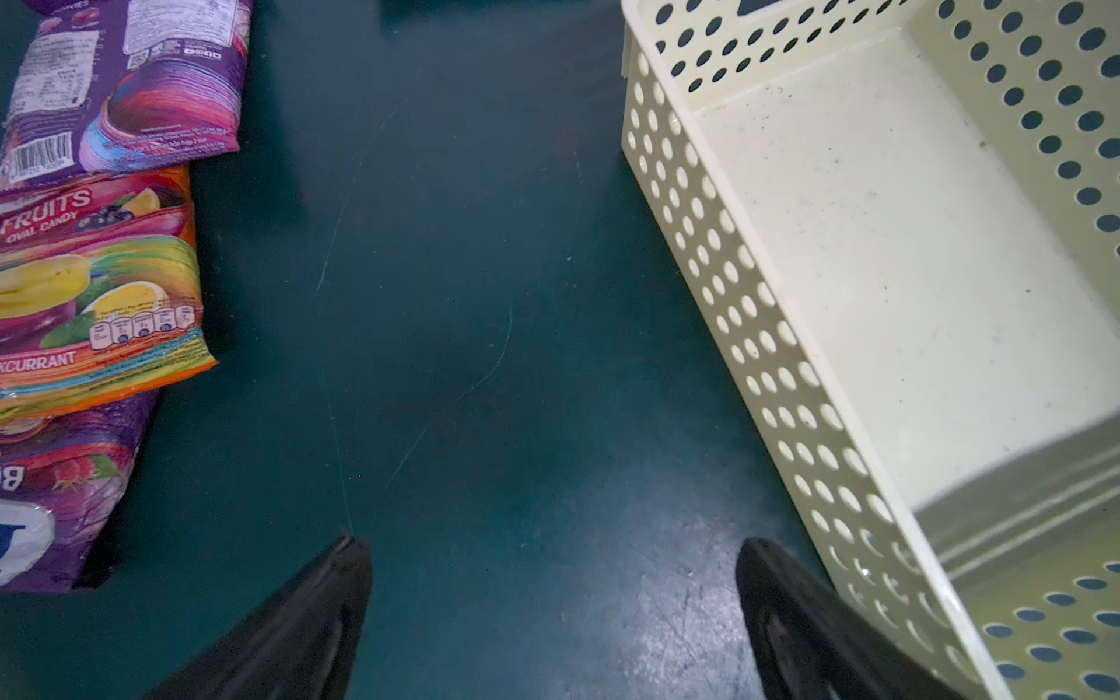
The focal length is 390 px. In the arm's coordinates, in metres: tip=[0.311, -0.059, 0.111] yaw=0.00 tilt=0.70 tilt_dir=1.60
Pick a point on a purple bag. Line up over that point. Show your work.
Purple bag: at (126, 93)
Where the gripper would land: (559, 498)
Gap right in the picture ≈ -0.238 m
Gap up in the picture ≈ 0.203 m
Picture right, in the arm's axes = (cos(yaw), sin(yaw)) = (cos(0.00), sin(0.00)) = (1.000, 0.000)
Picture up, in the arm's axes = (-sin(yaw), cos(yaw)) = (0.000, 1.000)
Move = gap right × picture right + gap up × picture up = -0.238 × (1.000, 0.000) + 0.203 × (0.000, 1.000) = (-0.238, 0.203) m
Target = tip + move = (0.311, -0.059) + (-0.238, 0.203) = (0.073, 0.144) m
Distance to move = √((-0.238)² + 0.203²) = 0.313 m
Already lined up (within 0.02 m)? 0.313 ≥ 0.02, so no
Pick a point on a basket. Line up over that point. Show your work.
Basket: at (872, 154)
Where the gripper would land: (559, 498)
Gap right in the picture ≈ 0.177 m
Gap up in the picture ≈ 0.170 m
Picture right, in the arm's axes = (cos(yaw), sin(yaw)) = (cos(0.00), sin(0.00)) = (1.000, 0.000)
Picture up, in the arm's axes = (-sin(yaw), cos(yaw)) = (0.000, 1.000)
Move = gap right × picture right + gap up × picture up = 0.177 × (1.000, 0.000) + 0.170 × (0.000, 1.000) = (0.177, 0.170) m
Target = tip + move = (0.311, -0.059) + (0.177, 0.170) = (0.488, 0.111) m
Distance to move = √(0.177² + 0.170²) = 0.245 m
Already lined up (within 0.02 m)? 0.245 ≥ 0.02, so no
